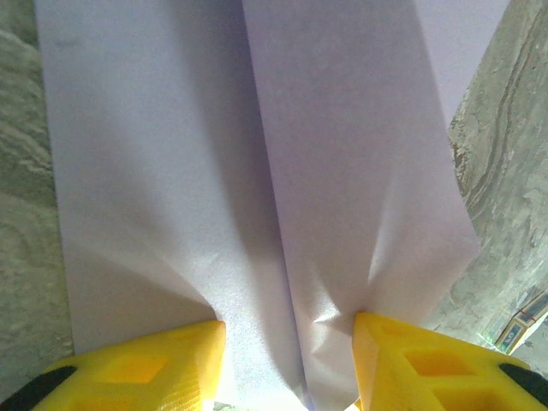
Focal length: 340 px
[request] how far r the fingers from the paper at <172, 226>
[reply] approx 1.8 inches
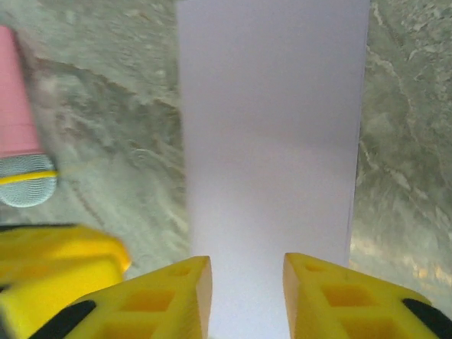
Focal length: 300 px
[request] how far r the fingers from the paper at <272, 52>
[reply] approx 3.5 inches
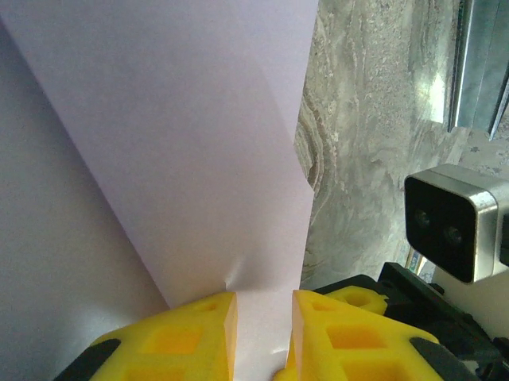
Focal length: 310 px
[request] how far r the fingers from the paper at <157, 89>
[reply] approx 2.6 inches
